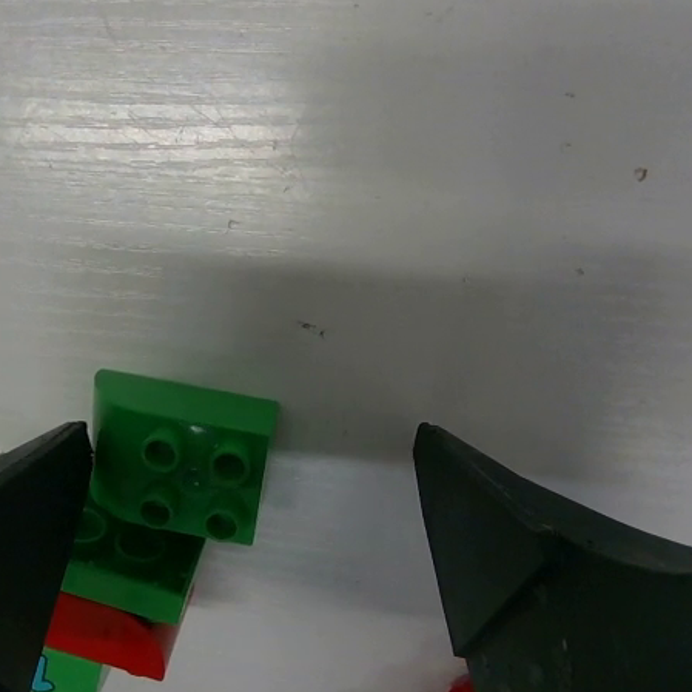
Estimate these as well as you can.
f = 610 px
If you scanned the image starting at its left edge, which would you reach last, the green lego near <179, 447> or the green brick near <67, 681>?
The green lego
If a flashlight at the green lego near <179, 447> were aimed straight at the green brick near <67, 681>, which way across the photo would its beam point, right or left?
Left
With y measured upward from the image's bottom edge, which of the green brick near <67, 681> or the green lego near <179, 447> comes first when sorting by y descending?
The green lego
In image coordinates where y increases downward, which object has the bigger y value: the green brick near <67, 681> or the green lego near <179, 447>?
The green brick
